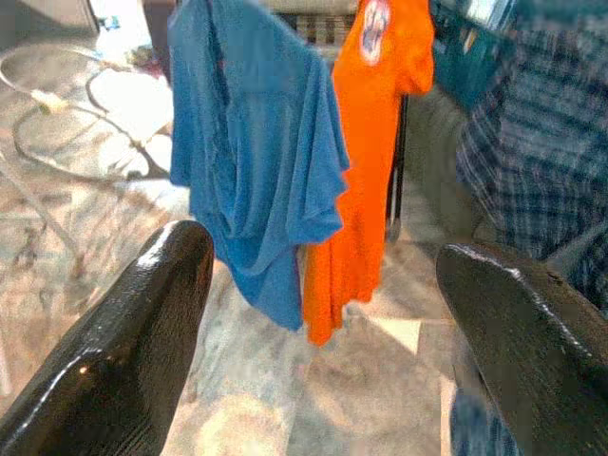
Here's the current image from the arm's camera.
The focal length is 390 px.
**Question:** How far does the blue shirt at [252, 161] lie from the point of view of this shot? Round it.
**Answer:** 54 centimeters.

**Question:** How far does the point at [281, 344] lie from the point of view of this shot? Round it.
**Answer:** 97 centimeters.

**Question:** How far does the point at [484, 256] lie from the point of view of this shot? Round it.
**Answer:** 8 centimeters.

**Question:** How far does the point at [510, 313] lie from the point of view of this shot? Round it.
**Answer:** 7 centimeters.

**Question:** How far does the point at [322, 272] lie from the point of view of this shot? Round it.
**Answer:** 63 centimeters.

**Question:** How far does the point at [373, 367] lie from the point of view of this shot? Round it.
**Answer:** 94 centimeters.

